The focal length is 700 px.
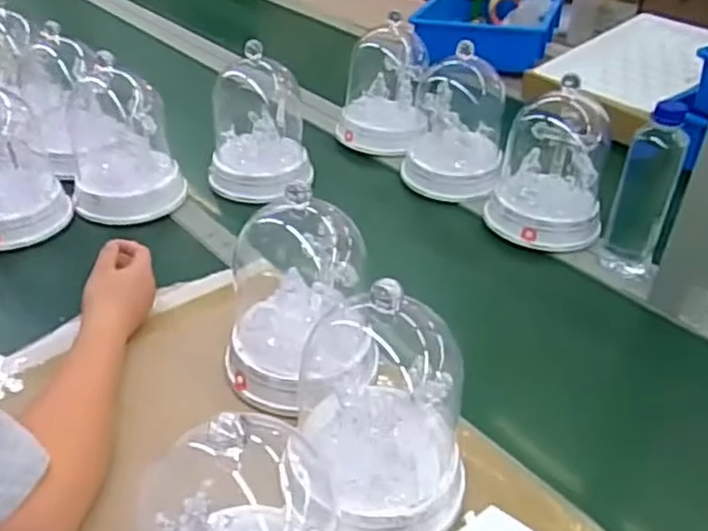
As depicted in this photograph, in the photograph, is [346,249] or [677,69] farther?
[677,69]

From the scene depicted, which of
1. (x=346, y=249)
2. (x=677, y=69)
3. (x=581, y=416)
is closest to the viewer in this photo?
(x=346, y=249)

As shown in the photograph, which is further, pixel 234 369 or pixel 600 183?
pixel 600 183

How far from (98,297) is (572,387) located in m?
0.667

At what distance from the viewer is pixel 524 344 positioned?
1.033 metres

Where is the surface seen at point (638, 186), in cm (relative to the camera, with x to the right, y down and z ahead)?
(33.8, -9.4, 83.5)

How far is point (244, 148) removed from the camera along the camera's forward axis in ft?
3.360

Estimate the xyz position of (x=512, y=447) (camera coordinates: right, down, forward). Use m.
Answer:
(0.251, 0.288, 1.114)

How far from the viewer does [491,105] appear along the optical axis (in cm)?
103.7

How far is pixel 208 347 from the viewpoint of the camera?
0.745 meters

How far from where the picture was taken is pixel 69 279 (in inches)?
33.31

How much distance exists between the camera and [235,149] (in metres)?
1.033

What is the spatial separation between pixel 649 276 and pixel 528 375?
26.4 centimetres

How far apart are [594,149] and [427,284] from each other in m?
0.336

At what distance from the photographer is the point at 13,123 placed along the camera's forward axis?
2.885ft

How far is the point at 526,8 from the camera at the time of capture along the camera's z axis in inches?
60.67

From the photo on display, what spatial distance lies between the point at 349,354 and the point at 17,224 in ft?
1.622

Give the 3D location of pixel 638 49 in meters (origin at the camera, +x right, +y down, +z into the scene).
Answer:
(0.558, -0.424, 1.375)

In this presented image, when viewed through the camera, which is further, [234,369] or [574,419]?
[574,419]

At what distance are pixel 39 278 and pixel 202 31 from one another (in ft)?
5.678

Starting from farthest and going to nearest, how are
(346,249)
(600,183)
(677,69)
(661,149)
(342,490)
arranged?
(677,69) → (600,183) → (661,149) → (346,249) → (342,490)

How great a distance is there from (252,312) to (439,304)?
46.6 centimetres

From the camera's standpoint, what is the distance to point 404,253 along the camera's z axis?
1138 millimetres
